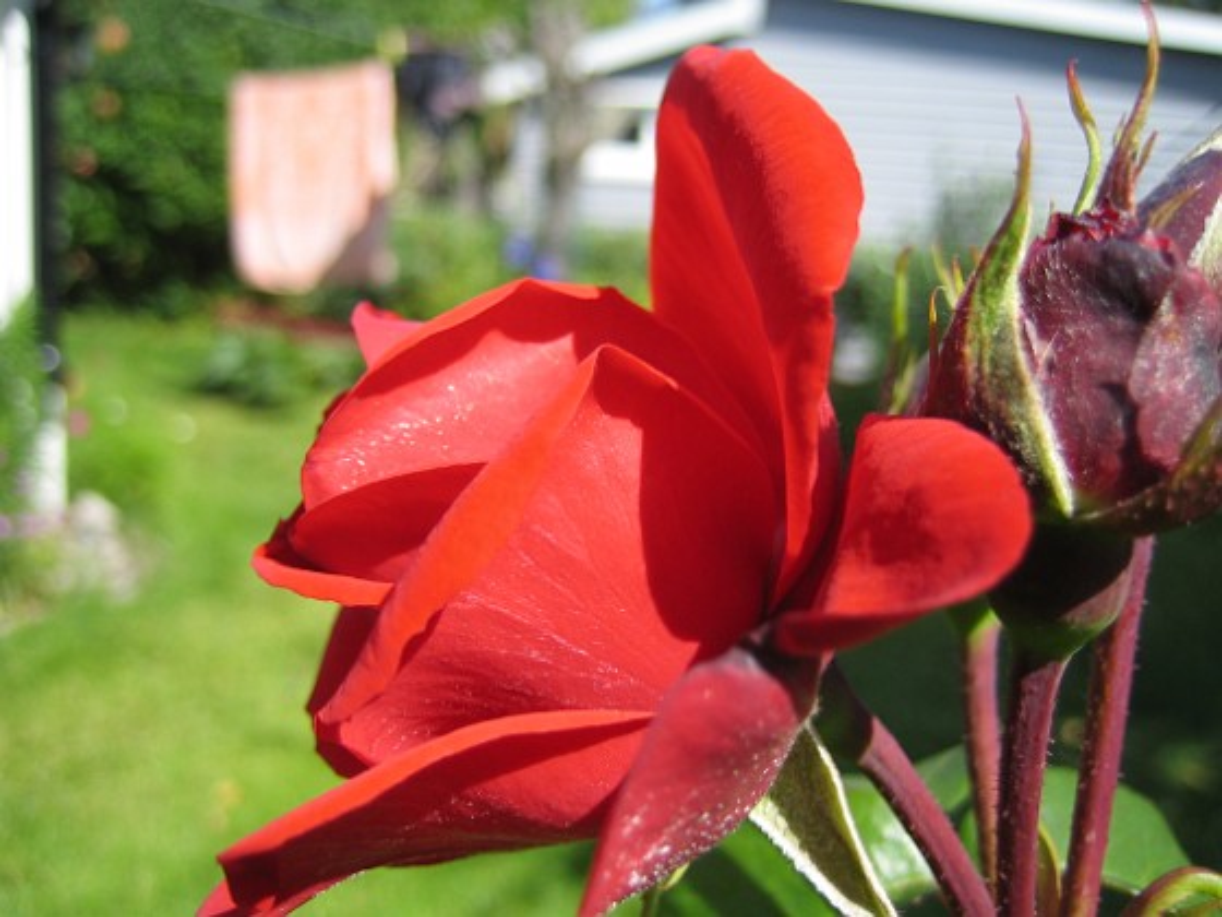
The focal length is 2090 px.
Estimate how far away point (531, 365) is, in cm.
20.1
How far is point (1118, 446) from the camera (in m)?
0.176
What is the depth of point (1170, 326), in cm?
17.6
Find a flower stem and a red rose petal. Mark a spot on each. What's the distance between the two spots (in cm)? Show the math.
Flower stem: pixel (983, 732), depth ≈ 22.4 cm
Red rose petal: pixel (756, 249), depth ≈ 18.6 cm
Difference in the image plane ≈ 5.5 cm
Depth difference = 22.4 − 18.6 = 3.8 cm
Distance = √(difference in the image plane² + depth difference²) = √(5.5² + 3.8²) = 6.7 cm
